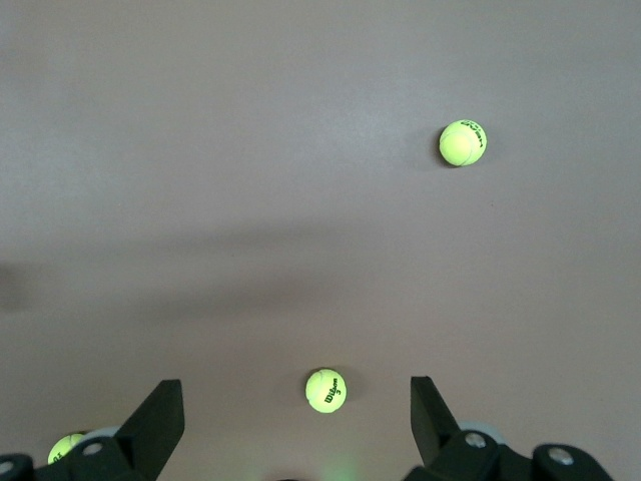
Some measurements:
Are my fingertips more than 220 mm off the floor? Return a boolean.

True

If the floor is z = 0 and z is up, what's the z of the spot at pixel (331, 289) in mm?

Its height is 0 mm.

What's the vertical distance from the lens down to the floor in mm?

The camera is at 633 mm.

